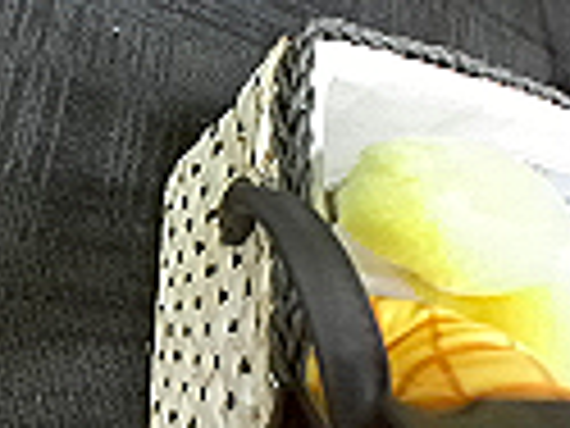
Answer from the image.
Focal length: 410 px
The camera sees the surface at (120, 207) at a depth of 0.279 metres.
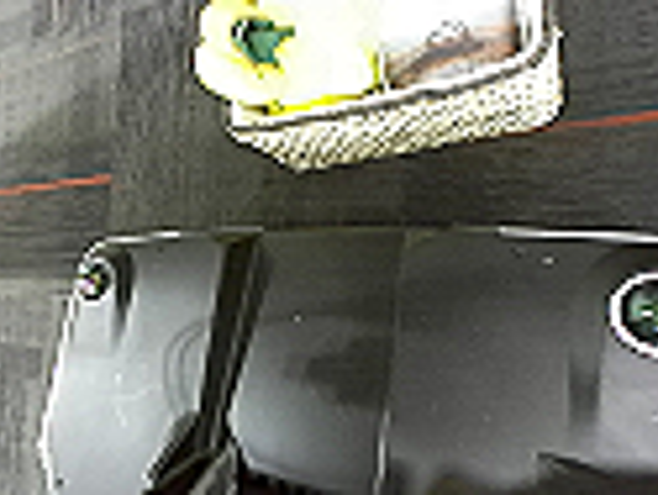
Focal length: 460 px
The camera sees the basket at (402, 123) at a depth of 0.571 metres.
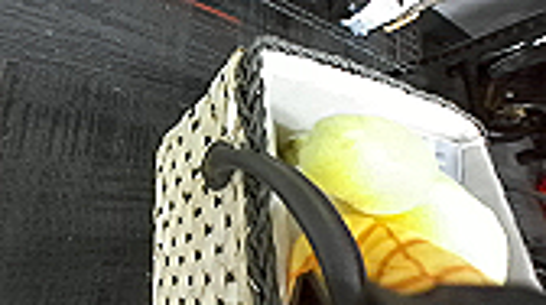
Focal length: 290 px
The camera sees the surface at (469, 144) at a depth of 0.385 metres.
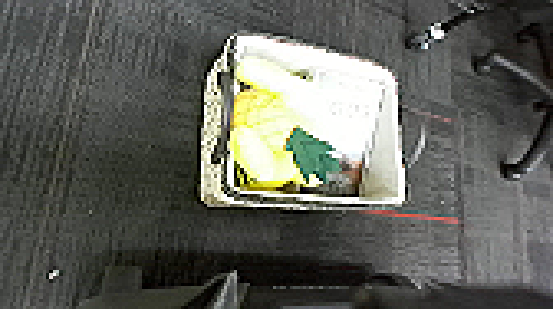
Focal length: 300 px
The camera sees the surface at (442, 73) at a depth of 1.009 metres.
